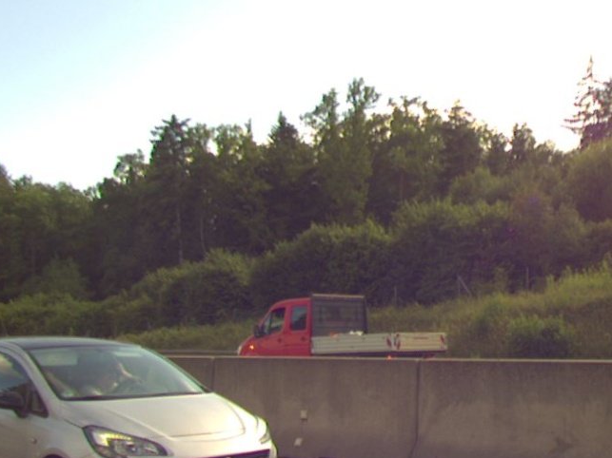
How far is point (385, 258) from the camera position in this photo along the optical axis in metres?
50.1

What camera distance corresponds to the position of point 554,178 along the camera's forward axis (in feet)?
226

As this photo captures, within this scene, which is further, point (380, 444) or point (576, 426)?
point (380, 444)

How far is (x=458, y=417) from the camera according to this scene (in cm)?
929

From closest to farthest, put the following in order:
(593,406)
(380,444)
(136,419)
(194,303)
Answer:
(136,419)
(593,406)
(380,444)
(194,303)

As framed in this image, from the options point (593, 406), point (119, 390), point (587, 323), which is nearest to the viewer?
point (593, 406)

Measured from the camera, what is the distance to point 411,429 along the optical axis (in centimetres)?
973

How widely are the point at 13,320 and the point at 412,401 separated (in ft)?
245

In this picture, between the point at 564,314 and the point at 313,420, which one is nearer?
the point at 313,420

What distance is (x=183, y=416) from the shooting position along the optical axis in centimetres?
711

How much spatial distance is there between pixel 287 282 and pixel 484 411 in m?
44.9

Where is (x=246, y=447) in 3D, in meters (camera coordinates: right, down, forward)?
(-0.45, 1.63, 7.24)

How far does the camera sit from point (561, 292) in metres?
38.2

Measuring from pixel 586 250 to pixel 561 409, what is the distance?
36.6 metres

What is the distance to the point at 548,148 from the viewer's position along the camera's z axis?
77627mm

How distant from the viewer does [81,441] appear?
6.74 metres

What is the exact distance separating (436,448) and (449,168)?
68.7 metres

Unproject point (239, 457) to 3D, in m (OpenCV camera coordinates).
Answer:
(-0.49, 1.68, 7.14)

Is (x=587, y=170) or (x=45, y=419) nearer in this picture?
(x=45, y=419)

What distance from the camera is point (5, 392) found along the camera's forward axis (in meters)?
8.18

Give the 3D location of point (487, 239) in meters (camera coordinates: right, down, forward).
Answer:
(9.04, 0.53, 46.46)

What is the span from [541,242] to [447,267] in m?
4.94

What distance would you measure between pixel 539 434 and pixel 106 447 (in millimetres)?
3997
